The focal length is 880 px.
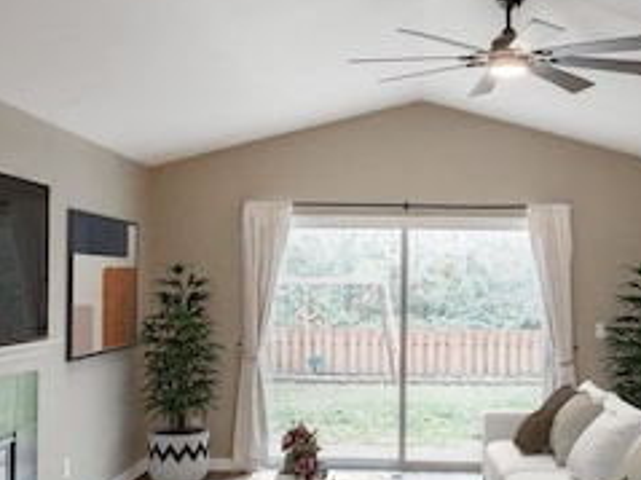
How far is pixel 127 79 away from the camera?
15.3 ft

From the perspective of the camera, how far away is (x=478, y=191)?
677 centimetres

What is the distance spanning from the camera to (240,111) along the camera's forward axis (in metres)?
5.87

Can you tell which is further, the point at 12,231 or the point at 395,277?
the point at 395,277

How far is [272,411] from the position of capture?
22.5ft

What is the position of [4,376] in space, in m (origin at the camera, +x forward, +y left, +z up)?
(4.57, 1.60, -0.70)

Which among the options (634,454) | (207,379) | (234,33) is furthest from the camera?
(207,379)

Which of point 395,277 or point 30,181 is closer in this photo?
point 30,181

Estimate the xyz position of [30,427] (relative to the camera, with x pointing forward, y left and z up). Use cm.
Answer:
(489, 157, -103)

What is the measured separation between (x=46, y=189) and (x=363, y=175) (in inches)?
101

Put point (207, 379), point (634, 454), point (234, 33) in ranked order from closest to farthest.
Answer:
1. point (634, 454)
2. point (234, 33)
3. point (207, 379)

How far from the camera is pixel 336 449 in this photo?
6900 mm

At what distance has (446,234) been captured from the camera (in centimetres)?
681

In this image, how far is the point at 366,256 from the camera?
6.87 meters

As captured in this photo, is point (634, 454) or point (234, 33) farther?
point (234, 33)

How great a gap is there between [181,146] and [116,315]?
131 centimetres

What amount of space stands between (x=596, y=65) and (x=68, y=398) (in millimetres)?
3644

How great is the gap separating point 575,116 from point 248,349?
298 cm

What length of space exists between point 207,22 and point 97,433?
119 inches

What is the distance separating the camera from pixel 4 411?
15.0 feet

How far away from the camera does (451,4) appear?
4359mm

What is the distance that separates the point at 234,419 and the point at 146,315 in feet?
3.45

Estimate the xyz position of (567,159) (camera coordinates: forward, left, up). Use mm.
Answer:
(6741, -1920, 621)
